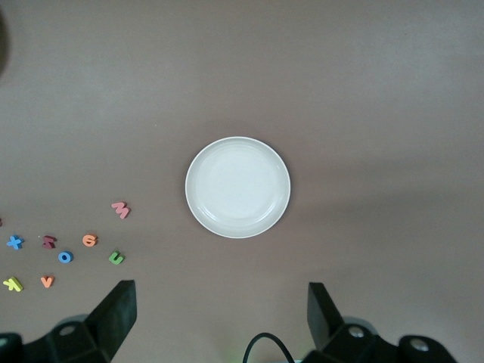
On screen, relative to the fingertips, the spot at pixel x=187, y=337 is lower.
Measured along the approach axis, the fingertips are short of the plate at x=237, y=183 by 41.2 centimetres.
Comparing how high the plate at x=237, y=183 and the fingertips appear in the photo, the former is higher.
